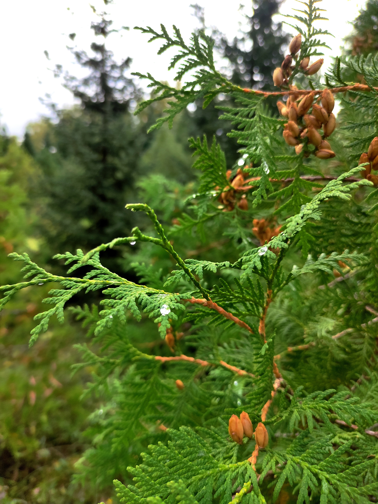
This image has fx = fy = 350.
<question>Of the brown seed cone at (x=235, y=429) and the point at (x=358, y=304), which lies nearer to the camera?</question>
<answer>the brown seed cone at (x=235, y=429)</answer>
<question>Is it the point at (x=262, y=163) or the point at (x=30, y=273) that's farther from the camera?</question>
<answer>the point at (x=262, y=163)</answer>
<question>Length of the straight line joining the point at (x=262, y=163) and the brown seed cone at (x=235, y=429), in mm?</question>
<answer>99 mm</answer>
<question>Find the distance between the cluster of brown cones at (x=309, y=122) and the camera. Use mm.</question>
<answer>136 mm</answer>
